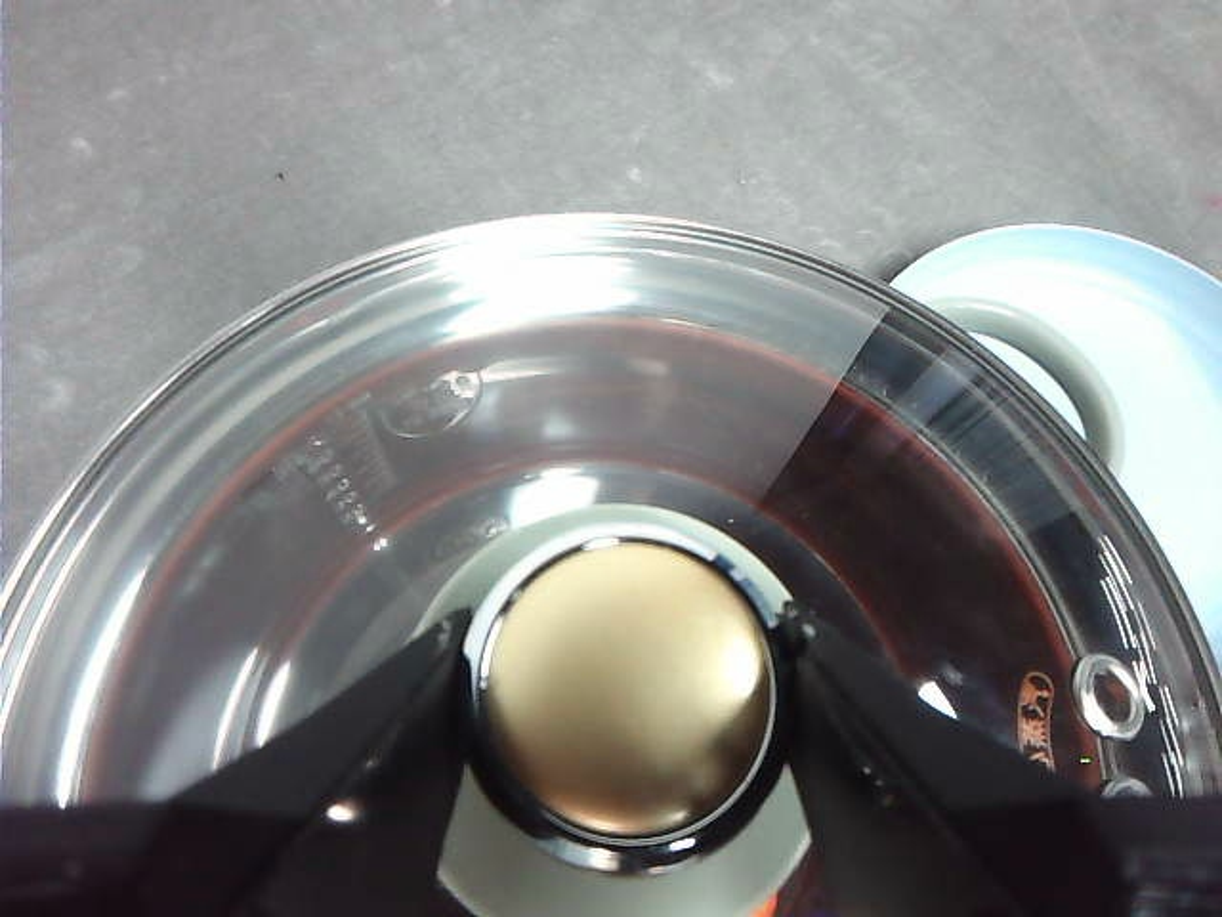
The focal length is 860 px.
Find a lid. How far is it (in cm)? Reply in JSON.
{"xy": [472, 402], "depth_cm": 20.7}
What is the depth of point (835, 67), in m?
0.424
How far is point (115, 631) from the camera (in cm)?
17.9
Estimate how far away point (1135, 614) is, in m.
0.180
